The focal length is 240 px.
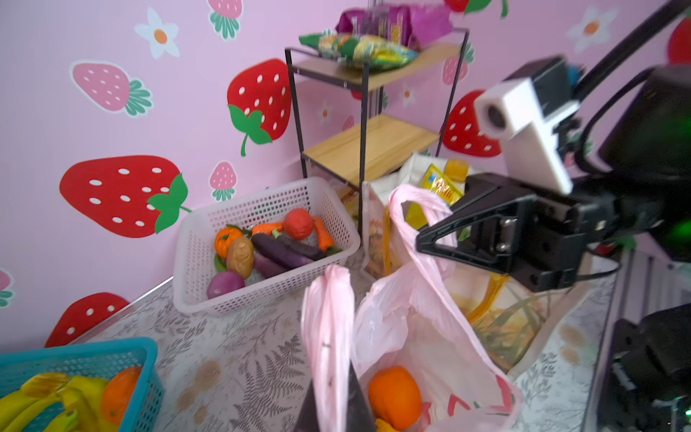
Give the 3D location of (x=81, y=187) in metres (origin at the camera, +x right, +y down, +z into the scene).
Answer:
(-0.439, -0.065, 0.416)

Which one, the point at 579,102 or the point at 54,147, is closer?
the point at 579,102

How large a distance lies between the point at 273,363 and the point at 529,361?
0.400 meters

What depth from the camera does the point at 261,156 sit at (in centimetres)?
63.7

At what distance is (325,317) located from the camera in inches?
3.42

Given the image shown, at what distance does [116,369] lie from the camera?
0.385 meters

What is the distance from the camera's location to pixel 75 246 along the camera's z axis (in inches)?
17.48

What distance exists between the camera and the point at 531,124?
164 millimetres

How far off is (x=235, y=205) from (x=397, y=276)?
0.482m

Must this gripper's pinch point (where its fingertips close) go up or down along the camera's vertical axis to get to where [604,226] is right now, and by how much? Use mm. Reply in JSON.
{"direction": "up", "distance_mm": 51}

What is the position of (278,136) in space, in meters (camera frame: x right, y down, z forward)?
(-0.153, -0.226, 0.645)

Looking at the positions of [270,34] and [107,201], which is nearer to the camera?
[107,201]

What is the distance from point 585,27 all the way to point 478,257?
0.537 metres

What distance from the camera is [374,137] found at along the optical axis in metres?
0.615

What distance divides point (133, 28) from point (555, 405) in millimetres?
853

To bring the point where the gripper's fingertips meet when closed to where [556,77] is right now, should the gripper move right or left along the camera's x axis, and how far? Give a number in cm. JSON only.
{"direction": "right", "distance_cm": 14.2}

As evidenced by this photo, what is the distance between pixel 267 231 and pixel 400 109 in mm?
555

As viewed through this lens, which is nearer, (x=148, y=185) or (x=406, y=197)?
(x=406, y=197)

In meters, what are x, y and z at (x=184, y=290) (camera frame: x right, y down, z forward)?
(-0.269, 0.106, 0.433)

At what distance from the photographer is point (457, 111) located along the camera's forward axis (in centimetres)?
65.8

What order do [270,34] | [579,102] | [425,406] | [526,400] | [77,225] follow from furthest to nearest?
[270,34] > [77,225] > [526,400] > [425,406] > [579,102]

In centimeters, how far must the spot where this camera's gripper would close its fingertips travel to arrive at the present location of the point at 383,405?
30.5

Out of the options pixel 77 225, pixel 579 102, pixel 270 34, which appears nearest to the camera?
pixel 579 102

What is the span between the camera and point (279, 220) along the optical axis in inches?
25.63

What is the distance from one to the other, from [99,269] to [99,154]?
219mm

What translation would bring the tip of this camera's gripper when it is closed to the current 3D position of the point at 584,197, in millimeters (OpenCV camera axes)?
(174, -70, 74)

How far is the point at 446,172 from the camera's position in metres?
0.456
